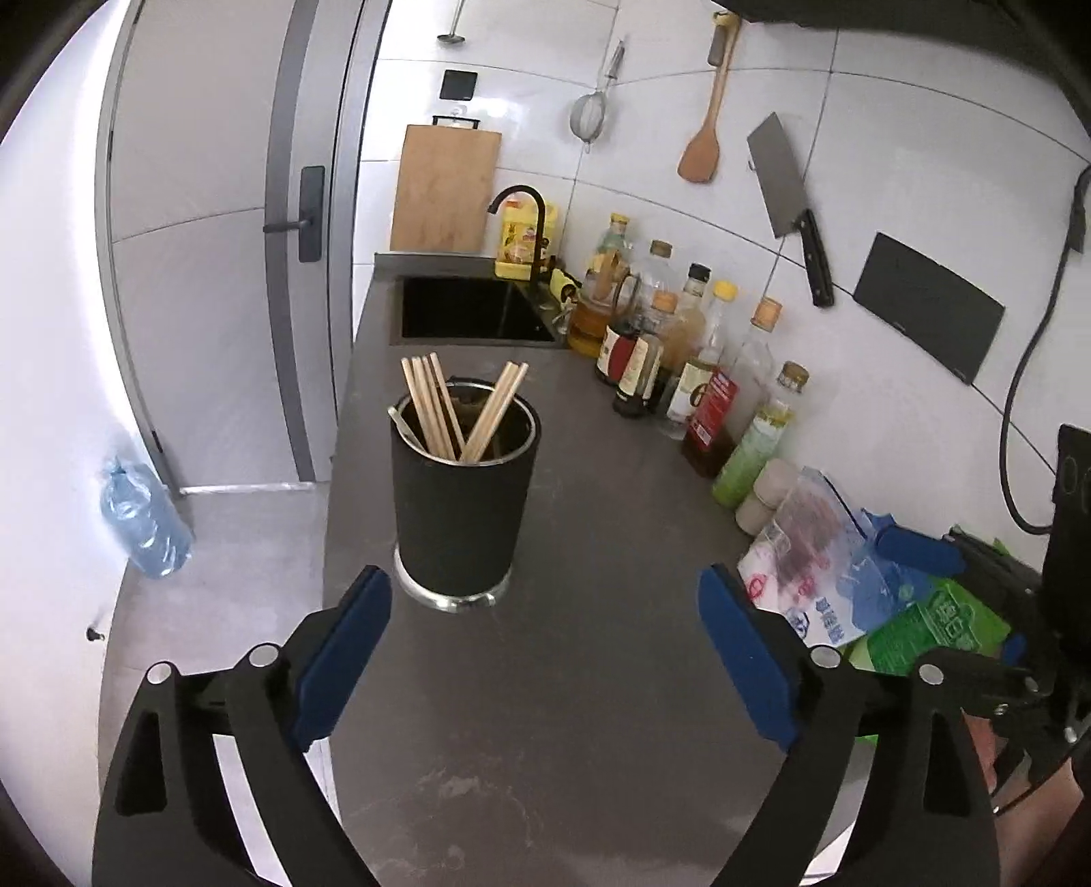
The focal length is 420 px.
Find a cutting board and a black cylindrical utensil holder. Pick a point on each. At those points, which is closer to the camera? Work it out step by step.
Cutting board: at (449, 164), depth ≈ 89.0 cm
Black cylindrical utensil holder: at (460, 516), depth ≈ 28.2 cm
Compare the depths: 28.2 < 89.0
Closer to the camera: black cylindrical utensil holder
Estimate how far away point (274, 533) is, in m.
1.310
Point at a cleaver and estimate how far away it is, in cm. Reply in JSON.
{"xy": [774, 161], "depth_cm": 40.4}
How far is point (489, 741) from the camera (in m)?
0.264
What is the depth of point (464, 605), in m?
0.350
